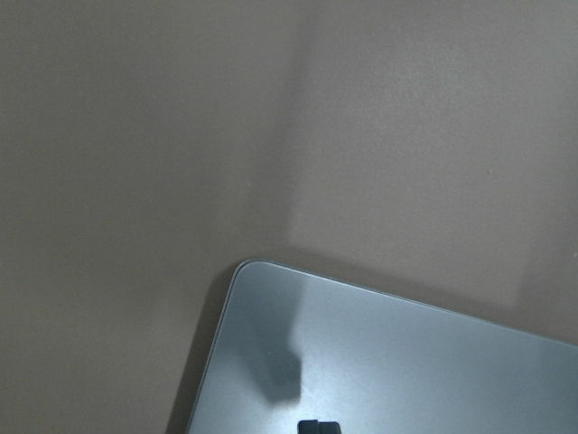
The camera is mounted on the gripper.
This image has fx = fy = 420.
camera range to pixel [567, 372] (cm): 21.9
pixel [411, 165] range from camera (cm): 19.4
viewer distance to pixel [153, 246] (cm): 17.1
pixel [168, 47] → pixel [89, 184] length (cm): 6.3
